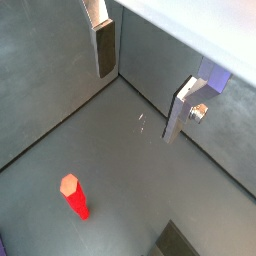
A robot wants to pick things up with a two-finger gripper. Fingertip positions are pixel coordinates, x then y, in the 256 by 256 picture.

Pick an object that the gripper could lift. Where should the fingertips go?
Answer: [[60, 210], [88, 183]]

